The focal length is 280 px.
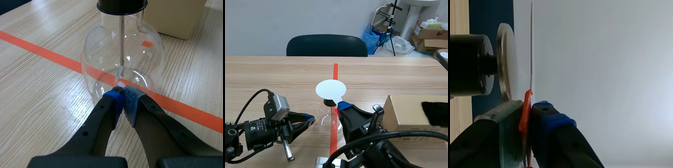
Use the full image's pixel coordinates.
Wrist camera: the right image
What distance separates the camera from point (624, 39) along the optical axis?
4.343 ft

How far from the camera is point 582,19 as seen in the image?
1234 millimetres

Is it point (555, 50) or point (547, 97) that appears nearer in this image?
point (555, 50)

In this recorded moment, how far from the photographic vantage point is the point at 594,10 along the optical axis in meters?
1.201

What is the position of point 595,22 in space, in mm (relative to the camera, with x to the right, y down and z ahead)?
(149, -267, 1245)

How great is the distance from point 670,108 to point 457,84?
1807mm

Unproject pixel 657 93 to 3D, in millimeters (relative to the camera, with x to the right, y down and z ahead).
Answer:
(565, 56, 1649)

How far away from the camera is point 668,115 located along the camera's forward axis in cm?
185.6

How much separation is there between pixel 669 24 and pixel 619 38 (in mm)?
222

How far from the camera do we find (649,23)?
1.253 meters

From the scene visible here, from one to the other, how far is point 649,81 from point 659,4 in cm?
51.0

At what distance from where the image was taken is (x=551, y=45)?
1351 millimetres

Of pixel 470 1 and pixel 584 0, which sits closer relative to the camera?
pixel 470 1

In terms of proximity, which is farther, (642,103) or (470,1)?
(642,103)

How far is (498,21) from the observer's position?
24.39 inches

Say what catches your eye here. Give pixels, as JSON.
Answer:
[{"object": "disc", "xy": [507, 62]}]

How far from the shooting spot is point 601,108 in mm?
1781

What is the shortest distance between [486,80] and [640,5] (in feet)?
3.713
